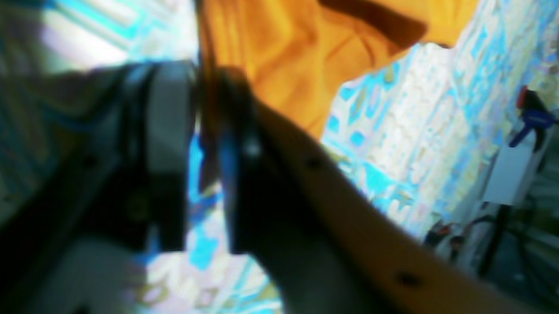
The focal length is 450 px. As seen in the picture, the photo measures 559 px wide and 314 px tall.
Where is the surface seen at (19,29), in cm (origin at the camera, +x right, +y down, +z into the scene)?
(-6.0, -2.9, 9.2)

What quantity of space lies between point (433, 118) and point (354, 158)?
0.409 feet

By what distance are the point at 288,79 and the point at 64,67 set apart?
7.1 centimetres

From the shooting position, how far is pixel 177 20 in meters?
0.103

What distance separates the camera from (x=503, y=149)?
29.27 inches

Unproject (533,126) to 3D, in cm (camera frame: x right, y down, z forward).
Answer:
(38.1, -5.0, 76.9)

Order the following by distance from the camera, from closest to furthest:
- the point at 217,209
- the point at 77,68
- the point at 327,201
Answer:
the point at 327,201 < the point at 77,68 < the point at 217,209

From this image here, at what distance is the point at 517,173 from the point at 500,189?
1.44 inches

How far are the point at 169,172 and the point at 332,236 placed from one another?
0.120 feet

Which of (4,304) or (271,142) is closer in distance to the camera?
(4,304)

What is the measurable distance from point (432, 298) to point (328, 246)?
0.015 meters

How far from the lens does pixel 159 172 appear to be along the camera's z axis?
87 millimetres

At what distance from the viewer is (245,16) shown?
0.119 meters

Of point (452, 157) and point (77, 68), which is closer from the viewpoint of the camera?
point (77, 68)

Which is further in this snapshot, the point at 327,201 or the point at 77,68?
the point at 77,68

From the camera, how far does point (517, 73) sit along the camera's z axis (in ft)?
1.845

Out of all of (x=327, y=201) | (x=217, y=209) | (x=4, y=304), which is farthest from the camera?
(x=217, y=209)

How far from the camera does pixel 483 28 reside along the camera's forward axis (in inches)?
14.08

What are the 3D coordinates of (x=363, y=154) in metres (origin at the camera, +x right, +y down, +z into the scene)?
(0.044, -0.002, 0.258)

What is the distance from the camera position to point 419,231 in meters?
0.478

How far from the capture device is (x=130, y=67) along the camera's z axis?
0.098m

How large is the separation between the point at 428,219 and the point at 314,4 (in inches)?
15.01

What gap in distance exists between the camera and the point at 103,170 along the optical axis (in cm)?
7.6
